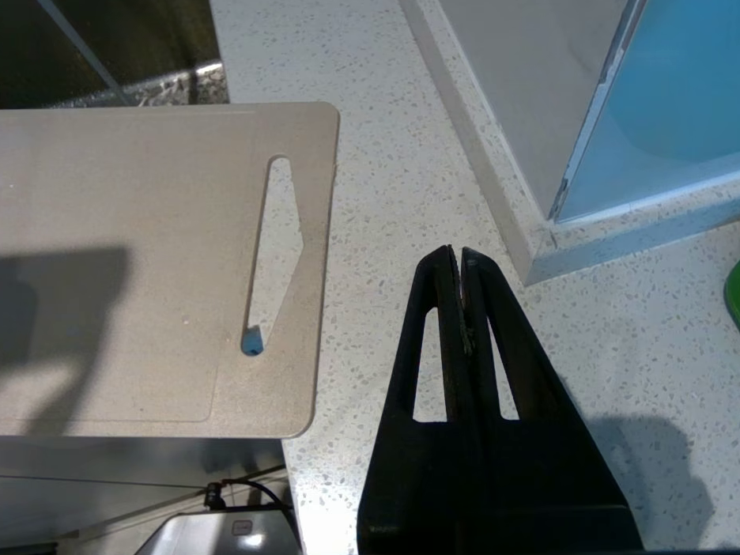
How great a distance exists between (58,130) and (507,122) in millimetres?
352

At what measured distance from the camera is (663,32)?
0.186 m

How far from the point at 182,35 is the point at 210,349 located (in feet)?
1.708

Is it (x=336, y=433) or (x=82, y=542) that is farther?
(x=82, y=542)

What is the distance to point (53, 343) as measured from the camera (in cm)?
34.7

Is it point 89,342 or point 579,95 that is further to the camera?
point 89,342

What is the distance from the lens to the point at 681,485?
0.272 m

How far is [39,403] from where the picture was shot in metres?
0.331

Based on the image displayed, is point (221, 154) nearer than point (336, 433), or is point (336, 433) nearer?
point (336, 433)

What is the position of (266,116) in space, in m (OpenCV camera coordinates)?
(-0.081, -0.127, 0.413)

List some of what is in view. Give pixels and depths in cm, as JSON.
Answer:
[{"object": "counter", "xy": [391, 153], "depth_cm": 38.7}]

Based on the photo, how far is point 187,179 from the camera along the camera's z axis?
393 millimetres

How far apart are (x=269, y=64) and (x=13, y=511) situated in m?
0.702

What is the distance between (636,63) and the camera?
0.196m

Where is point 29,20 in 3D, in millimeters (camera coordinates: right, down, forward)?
(-396, -301, 630)

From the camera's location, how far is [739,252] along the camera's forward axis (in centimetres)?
32.9

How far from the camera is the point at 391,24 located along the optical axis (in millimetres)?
441

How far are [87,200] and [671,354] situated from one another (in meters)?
0.420
